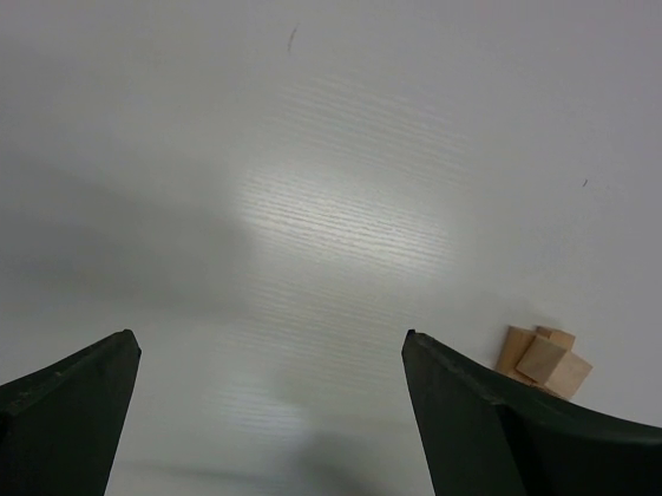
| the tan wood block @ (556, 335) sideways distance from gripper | 21.1cm to the right. |
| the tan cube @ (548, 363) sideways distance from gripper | 19.1cm to the right. |
